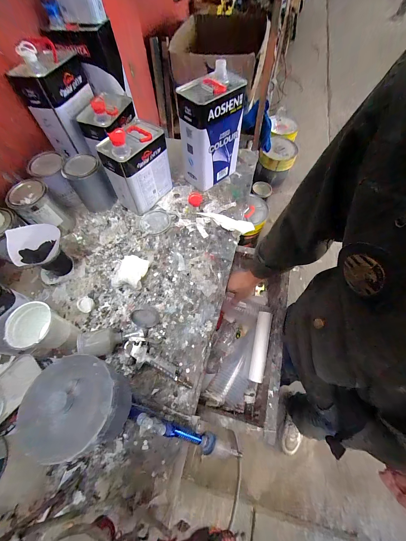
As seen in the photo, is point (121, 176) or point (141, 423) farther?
point (121, 176)

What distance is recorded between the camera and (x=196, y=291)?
562 mm

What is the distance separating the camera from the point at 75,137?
64.3cm

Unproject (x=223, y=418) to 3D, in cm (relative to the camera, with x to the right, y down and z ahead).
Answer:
(4.6, 33.8, 50.1)

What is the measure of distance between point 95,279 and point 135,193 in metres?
0.26

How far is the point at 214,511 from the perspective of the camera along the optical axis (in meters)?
0.94

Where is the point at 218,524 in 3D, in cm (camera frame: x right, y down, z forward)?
(6.5, 106.5, 92.0)

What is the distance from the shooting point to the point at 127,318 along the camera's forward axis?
21.09 inches

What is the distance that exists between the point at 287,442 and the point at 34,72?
5.340ft

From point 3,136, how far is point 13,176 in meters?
0.12

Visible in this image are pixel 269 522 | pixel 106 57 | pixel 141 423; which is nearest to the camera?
pixel 141 423

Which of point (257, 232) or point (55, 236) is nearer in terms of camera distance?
point (55, 236)

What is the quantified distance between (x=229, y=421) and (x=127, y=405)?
0.30 m

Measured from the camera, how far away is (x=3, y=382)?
31.6 centimetres

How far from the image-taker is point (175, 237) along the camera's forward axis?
2.099ft

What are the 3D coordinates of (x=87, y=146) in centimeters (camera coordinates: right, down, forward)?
(-35.1, -37.6, 66.4)

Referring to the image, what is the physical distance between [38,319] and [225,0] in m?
2.03

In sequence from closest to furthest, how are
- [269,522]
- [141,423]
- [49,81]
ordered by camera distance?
[141,423], [49,81], [269,522]

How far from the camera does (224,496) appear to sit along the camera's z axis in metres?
0.99

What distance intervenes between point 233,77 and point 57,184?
0.58m

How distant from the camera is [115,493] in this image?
0.39 m

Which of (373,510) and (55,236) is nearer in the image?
(55,236)

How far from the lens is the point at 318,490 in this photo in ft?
3.44
